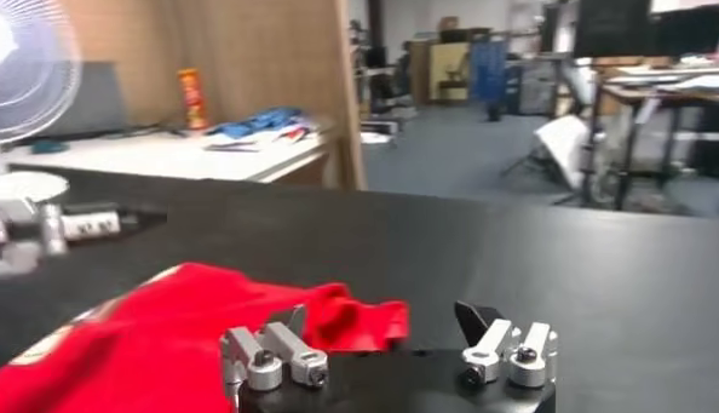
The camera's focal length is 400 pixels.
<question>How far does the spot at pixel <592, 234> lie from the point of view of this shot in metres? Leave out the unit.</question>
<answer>0.46</answer>
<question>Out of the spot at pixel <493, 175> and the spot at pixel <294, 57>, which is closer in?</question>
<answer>spot at pixel <294, 57></answer>
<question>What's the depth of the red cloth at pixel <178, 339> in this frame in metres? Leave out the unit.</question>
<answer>0.30</answer>
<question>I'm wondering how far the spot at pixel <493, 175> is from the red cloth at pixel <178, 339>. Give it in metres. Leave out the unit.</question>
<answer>3.36</answer>
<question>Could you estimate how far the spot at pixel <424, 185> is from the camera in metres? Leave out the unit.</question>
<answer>3.25</answer>
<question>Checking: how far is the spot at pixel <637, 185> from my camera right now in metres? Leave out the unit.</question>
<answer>2.80</answer>
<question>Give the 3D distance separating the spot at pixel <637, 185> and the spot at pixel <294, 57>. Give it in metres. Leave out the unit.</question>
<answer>2.60</answer>
